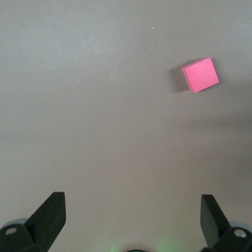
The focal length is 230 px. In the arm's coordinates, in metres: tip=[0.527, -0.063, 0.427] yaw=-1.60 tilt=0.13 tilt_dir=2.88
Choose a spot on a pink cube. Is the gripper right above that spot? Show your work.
Pink cube: pixel (199, 74)
Going straight down, the gripper lands at: (148, 108)
Error right in the picture ≈ 0.116 m
Error up in the picture ≈ 0.082 m
Picture right, in the arm's axes = (cos(yaw), sin(yaw)) = (cos(-1.60), sin(-1.60)) = (-0.029, -1.000)
Picture up, in the arm's axes = (-sin(yaw), cos(yaw)) = (1.000, -0.029)
Move = error right × picture right + error up × picture up = 0.116 × (-0.029, -1.000) + 0.082 × (1.000, -0.029) = (0.079, -0.118) m
Target = tip + move = (0.527, -0.063) + (0.079, -0.118) = (0.606, -0.181) m
Distance to move = √(0.079² + (-0.118)²) = 0.142 m
Lined up (within 0.02 m)? 0.142 ≥ 0.02, so no
